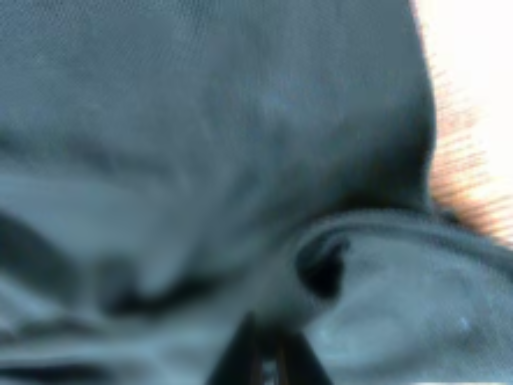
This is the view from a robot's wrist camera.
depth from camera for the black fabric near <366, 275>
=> About 0.118 m.
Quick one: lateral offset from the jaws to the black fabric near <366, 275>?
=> It's 0.030 m to the right.
